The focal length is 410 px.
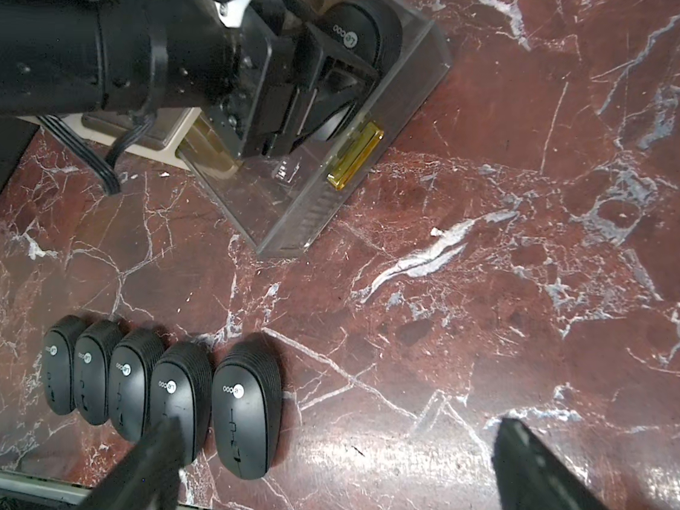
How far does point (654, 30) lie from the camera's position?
0.807ft

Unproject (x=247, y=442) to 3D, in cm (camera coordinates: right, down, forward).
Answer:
(-7.4, 13.5, 33.8)

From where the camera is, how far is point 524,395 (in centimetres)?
27.4

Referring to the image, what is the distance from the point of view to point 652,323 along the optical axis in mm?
245

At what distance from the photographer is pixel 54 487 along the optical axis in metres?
0.48

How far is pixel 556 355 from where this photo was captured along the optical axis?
26.6 cm

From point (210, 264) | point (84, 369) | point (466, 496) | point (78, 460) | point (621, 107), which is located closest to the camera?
point (621, 107)

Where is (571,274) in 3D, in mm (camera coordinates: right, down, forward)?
(147, 10, 264)

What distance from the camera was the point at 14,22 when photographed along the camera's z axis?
13.0cm

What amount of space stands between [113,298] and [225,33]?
0.37m

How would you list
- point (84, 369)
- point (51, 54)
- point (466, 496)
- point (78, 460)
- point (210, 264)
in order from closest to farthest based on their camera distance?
point (51, 54), point (466, 496), point (210, 264), point (84, 369), point (78, 460)

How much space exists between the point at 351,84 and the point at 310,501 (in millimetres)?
292

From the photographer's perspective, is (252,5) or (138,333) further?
(138,333)

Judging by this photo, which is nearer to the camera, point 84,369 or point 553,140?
point 553,140

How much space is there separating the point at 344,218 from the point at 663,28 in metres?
0.24

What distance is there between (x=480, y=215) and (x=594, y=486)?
163mm

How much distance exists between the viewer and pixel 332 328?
0.34 m

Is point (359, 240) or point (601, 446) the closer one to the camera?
point (601, 446)

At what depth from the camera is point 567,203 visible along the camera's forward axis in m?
0.27

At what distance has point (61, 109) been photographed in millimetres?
156

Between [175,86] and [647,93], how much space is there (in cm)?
27.6

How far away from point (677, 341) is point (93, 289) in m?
0.53

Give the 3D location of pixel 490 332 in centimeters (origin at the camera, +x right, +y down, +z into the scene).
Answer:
(10.1, 4.7, 28.4)
